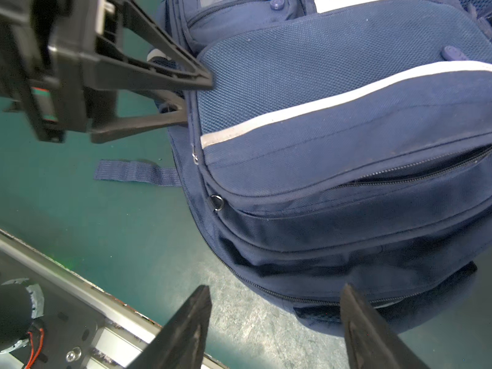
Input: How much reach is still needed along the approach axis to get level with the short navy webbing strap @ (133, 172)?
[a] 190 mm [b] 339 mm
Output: [a] 190 mm
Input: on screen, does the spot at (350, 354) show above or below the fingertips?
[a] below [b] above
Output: [a] below
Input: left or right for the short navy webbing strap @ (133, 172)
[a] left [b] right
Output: [a] left
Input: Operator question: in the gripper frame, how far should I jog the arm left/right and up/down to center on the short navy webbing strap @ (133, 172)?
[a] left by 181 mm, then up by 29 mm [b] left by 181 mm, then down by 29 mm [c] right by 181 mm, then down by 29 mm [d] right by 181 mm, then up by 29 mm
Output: [b] left by 181 mm, then down by 29 mm
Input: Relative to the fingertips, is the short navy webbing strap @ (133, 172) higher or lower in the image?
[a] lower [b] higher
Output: [b] higher
